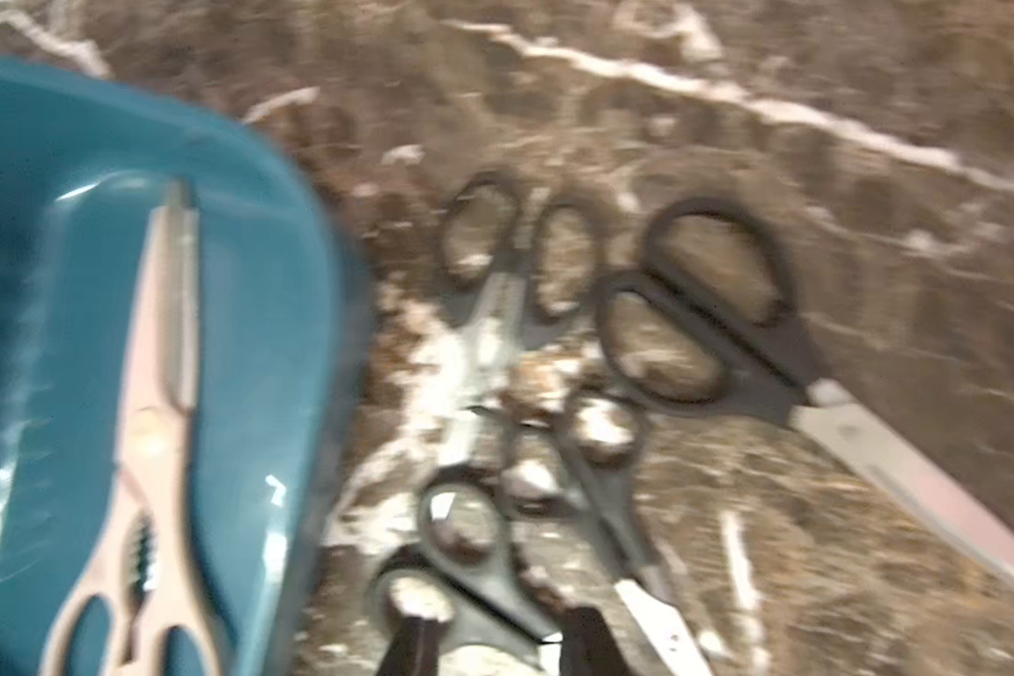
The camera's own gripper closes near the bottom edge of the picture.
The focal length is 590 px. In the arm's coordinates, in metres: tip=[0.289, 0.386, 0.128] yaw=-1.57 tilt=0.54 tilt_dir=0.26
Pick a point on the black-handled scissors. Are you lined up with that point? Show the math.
Black-handled scissors: at (780, 386)
Going straight down, the gripper lands at: (541, 486)
Gap right in the picture ≈ 0.077 m
Gap up in the picture ≈ 0.035 m
Picture right, in the arm's axes = (cos(yaw), sin(yaw)) = (cos(-1.57), sin(-1.57)) = (0.001, -1.000)
Picture up, in the arm's axes = (-sin(yaw), cos(yaw)) = (1.000, 0.001)
Move = gap right × picture right + gap up × picture up = 0.077 × (0.001, -1.000) + 0.035 × (1.000, 0.001) = (0.035, -0.077) m
Target = tip + move = (0.289, 0.386) + (0.035, -0.077) = (0.324, 0.309) m
Length of the move = √(0.035² + (-0.077)²) = 0.085 m
Lined up (within 0.02 m)? 0.085 ≥ 0.02, so no
